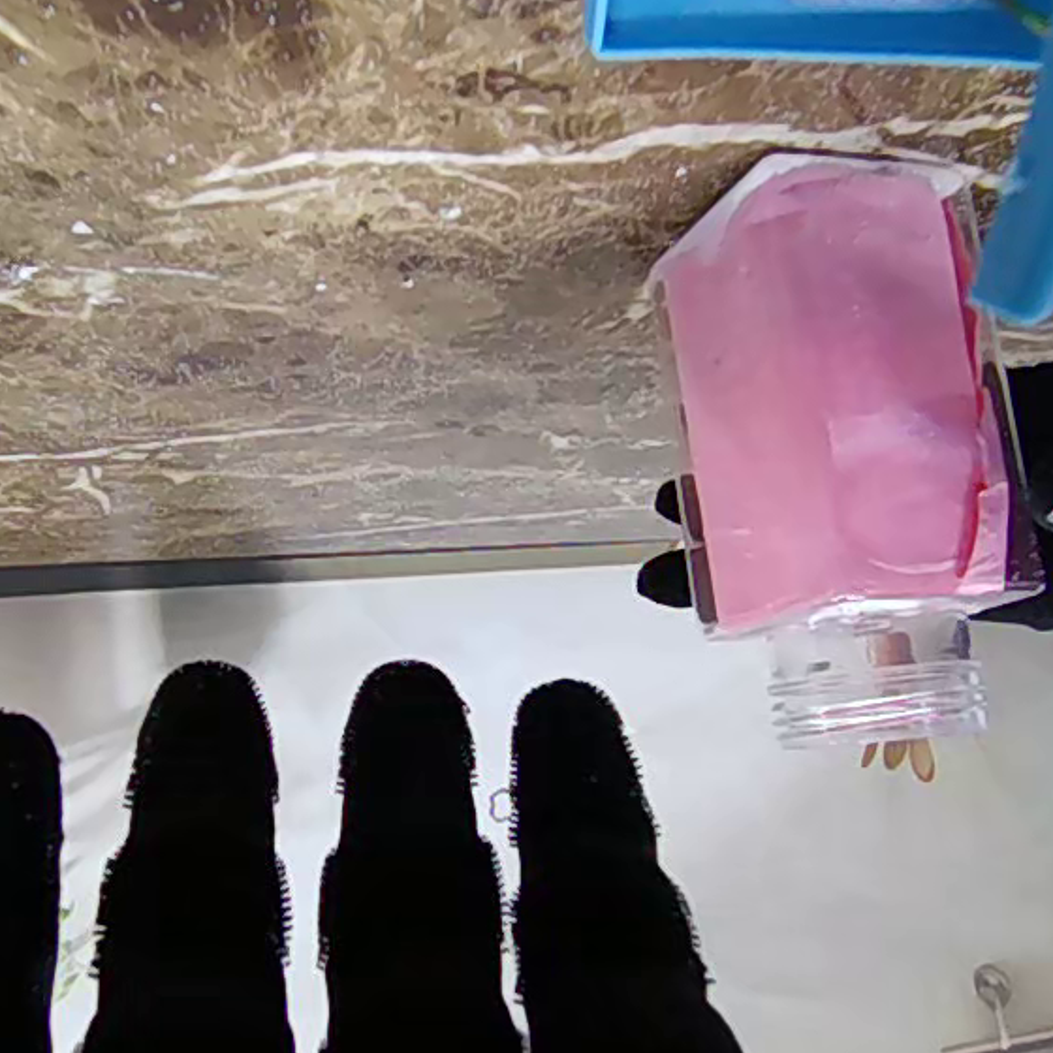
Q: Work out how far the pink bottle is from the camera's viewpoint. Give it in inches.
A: 8.9 inches
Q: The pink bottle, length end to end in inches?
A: 5.3 inches
